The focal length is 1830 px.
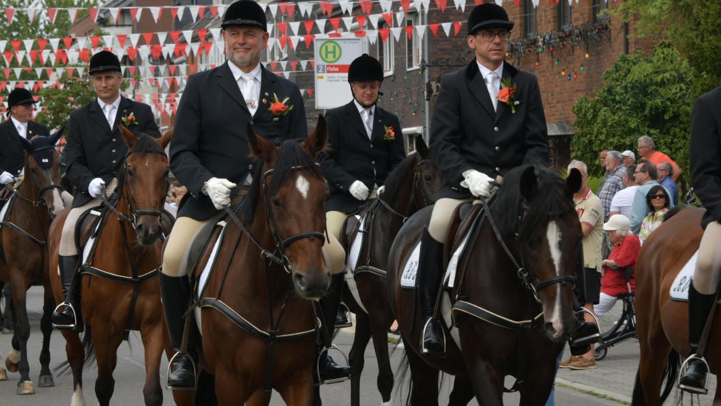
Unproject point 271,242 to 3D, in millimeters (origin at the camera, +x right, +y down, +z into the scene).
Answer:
(-508, 227, 10414)

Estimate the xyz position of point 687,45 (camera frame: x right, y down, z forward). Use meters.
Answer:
(5.01, -2.41, 27.95)

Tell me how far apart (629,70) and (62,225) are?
2079cm

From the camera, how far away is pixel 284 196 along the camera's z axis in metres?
9.71

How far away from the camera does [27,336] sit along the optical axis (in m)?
20.7

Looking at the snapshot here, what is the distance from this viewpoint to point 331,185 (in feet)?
59.5

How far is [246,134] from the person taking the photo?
11.2 metres

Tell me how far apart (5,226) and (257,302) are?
13080 millimetres

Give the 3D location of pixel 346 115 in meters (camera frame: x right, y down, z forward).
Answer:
(-0.14, -0.87, 18.12)

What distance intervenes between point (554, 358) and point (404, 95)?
174 feet

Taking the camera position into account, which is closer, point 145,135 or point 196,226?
point 196,226

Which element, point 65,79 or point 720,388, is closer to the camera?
point 720,388

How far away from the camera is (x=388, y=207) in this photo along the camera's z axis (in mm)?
16797

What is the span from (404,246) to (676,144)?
2169cm

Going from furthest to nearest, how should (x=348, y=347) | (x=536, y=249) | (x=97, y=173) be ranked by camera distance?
(x=348, y=347) > (x=97, y=173) > (x=536, y=249)

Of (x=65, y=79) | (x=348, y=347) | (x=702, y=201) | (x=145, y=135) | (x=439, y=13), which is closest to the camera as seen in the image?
(x=702, y=201)

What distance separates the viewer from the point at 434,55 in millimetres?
58469

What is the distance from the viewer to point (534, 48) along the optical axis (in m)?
48.6

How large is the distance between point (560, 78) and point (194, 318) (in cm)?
3573

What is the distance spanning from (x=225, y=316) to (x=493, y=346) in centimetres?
157

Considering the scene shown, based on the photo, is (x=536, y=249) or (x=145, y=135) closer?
(x=536, y=249)

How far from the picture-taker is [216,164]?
39.0ft

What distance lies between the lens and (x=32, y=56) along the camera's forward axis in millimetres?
67125
